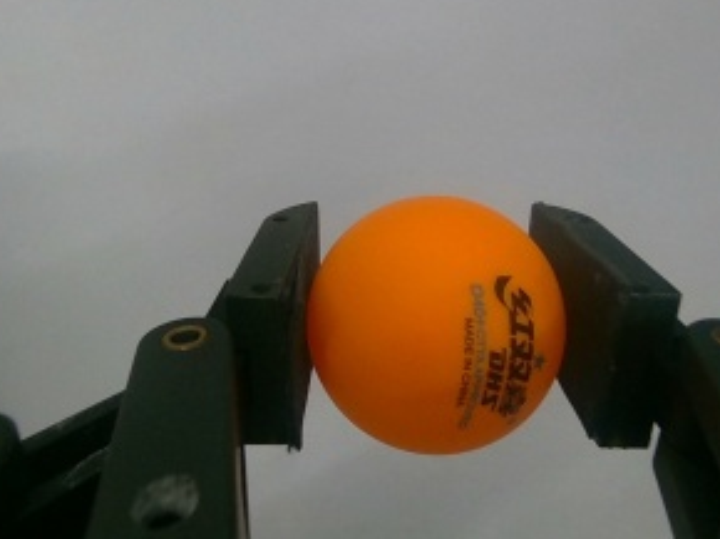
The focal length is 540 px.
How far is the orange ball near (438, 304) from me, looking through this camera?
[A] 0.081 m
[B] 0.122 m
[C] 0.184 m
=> [A] 0.081 m
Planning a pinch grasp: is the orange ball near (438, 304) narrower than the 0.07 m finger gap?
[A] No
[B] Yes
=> [B] Yes
